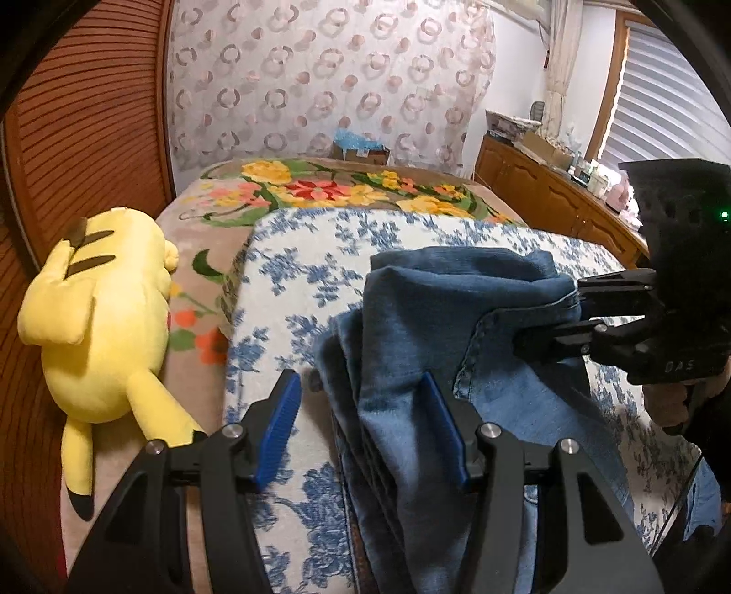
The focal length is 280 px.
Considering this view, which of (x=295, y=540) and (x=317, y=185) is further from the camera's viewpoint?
(x=317, y=185)

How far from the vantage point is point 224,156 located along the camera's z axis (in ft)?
5.201

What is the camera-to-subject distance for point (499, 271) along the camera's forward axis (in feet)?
0.417

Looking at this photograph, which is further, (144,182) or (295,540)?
(144,182)

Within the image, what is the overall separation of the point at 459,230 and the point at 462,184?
1.218 metres

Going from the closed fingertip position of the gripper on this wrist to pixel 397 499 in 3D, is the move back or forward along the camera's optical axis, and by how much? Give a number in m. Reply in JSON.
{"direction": "back", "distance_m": 0.038}

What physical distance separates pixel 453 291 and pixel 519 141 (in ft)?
7.144

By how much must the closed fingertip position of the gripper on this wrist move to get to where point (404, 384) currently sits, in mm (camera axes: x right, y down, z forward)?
(18, 0, -14)

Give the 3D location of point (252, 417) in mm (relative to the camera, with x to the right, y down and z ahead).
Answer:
(-38, 39, 86)

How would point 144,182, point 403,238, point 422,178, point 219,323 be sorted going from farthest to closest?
point 422,178 > point 144,182 > point 219,323 > point 403,238

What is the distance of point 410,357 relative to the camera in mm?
116

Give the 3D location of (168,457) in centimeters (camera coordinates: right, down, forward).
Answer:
(-5.9, 4.6, 6.1)

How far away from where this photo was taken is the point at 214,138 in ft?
4.828

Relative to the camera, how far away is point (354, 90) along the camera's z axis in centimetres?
148.4

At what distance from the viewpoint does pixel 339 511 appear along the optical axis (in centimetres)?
11.1

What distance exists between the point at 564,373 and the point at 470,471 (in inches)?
4.18

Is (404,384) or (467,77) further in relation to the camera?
(467,77)

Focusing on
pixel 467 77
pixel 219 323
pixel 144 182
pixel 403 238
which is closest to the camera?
pixel 403 238

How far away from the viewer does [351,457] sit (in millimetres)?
131

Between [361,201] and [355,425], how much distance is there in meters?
0.955

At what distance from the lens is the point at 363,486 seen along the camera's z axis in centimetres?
12.0

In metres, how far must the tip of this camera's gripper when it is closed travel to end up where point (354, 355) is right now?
0.011

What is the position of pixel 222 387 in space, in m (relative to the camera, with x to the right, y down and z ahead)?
(-0.208, 0.125, 0.367)

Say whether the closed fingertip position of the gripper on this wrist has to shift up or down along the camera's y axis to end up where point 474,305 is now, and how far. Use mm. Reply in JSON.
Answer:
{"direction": "up", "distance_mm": 34}

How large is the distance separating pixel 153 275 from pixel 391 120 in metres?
1.897

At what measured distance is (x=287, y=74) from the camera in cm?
129.7

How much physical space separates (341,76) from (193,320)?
1.803m
